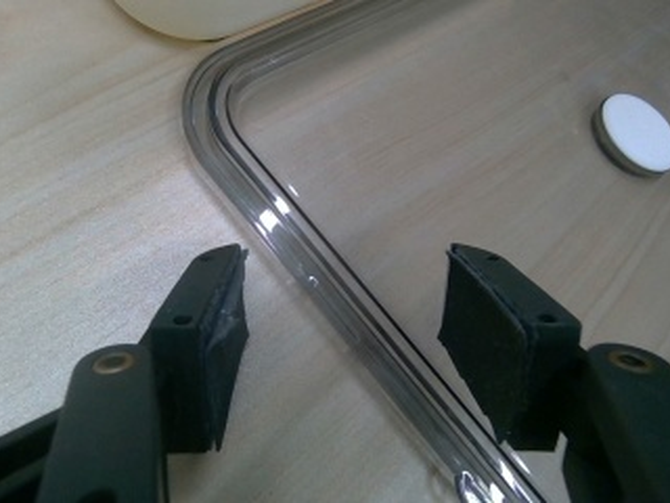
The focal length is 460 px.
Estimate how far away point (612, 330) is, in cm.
14.4
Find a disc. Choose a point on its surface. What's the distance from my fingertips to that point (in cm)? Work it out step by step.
Where the fingertips would meet: pixel (340, 281), depth ≈ 11.4 cm
Disc: pixel (639, 133), depth ≈ 17.7 cm
Ahead = object depth - fingertip depth = 17.7 - 11.4 = 6.3 cm
Right of the fingertips ≈ 12.3 cm
Down from the fingertips ≈ -5.4 cm
Distance = sqrt(ahead^2 + right^2 + down^2) = sqrt(6.3^2 + 12.3^2 + (-5.4)^2) = 14.8 cm
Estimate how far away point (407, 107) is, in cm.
15.5
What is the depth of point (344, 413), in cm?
11.1
